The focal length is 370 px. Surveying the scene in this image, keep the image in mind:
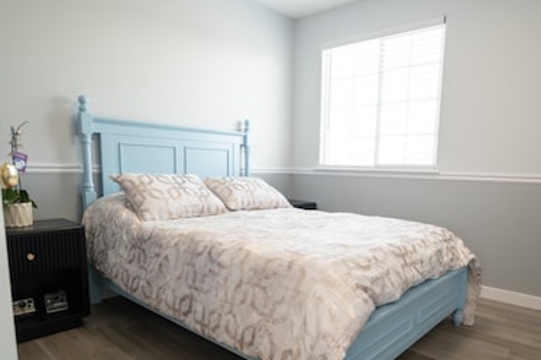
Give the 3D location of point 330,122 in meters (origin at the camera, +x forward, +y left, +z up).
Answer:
(4.01, -0.67, 0.60)

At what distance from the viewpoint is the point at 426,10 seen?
320 centimetres

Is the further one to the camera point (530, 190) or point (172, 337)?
point (530, 190)

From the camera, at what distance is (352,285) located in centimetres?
134

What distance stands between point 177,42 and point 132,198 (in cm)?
153

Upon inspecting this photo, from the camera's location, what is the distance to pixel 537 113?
257cm

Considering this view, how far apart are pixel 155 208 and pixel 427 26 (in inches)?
106

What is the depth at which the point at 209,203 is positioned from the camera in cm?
276

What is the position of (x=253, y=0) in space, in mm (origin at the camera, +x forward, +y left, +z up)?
(3893, 132, 1739)

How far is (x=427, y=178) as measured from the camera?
10.3 ft

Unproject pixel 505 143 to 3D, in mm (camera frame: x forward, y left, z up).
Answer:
(2705, -1828, 271)

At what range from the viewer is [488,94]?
2.82 m

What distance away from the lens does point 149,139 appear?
3118 mm

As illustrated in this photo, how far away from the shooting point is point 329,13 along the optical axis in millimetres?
3956

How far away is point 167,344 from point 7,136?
1.66 meters

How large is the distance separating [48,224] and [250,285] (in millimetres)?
1568

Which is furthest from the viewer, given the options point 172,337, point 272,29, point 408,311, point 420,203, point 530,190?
point 272,29

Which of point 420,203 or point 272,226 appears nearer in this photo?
point 272,226

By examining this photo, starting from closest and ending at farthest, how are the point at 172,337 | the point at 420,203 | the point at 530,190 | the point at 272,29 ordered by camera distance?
the point at 172,337 → the point at 530,190 → the point at 420,203 → the point at 272,29

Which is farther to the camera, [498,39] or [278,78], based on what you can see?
[278,78]

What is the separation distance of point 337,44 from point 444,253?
8.62 feet

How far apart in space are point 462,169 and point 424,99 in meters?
0.73

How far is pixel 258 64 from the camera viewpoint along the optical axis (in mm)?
3987
